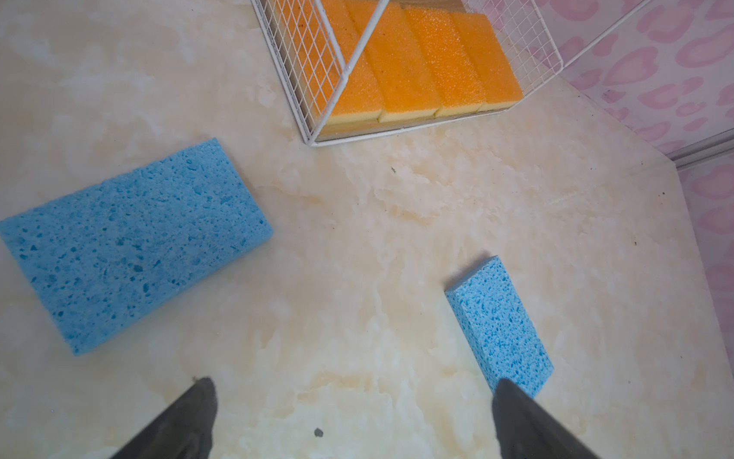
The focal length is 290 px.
Work out which of the point at x=413, y=159 and the point at x=282, y=184 is closer to the camera.
the point at x=282, y=184

what is distance between the point at x=66, y=142 and the point at x=413, y=159
273 millimeters

What's the depth of the point at x=525, y=410 in this frame?
80 millimeters

In this image, which is closer: the point at x=512, y=307 or the point at x=66, y=142?
the point at x=66, y=142

